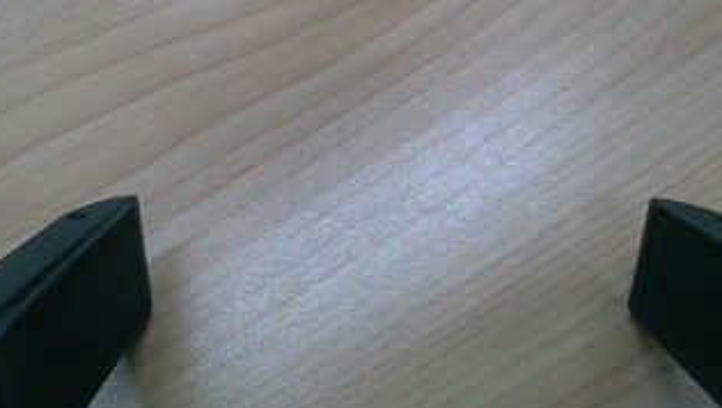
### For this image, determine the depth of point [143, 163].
Somewhere near 11.0 cm.

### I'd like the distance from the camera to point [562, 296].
Roughly 10.1 cm from the viewpoint.

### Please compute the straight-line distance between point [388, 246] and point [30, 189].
Around 8.0 cm, point to point.

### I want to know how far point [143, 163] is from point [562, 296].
About 9.4 cm.

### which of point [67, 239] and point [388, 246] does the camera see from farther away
Point [388, 246] is further.

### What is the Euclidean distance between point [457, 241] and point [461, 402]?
About 3.1 cm.

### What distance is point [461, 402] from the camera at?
That's 9.3 cm.

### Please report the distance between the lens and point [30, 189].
I'd estimate 10.7 cm.

